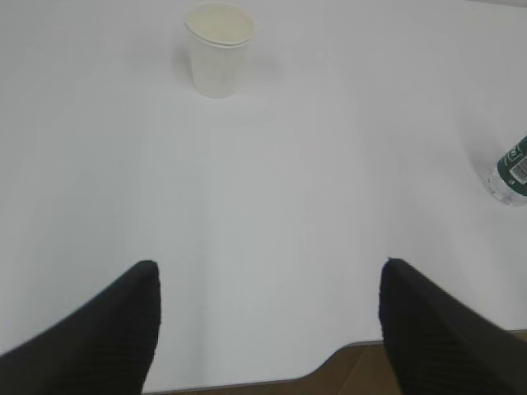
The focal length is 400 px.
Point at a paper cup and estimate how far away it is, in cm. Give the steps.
Position in the image: (220, 49)
Edge pixels: (187, 38), (242, 58)
Apparent size = sqrt((242 - 187)^2 + (58 - 38)^2) = 59 px
True size: about 6.2 cm
Distance = focal length * true size / apparent size = 400 * 6.2 / 59 = 42.0 cm
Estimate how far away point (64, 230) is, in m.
0.370
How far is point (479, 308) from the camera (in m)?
0.405
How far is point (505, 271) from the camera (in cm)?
43.4
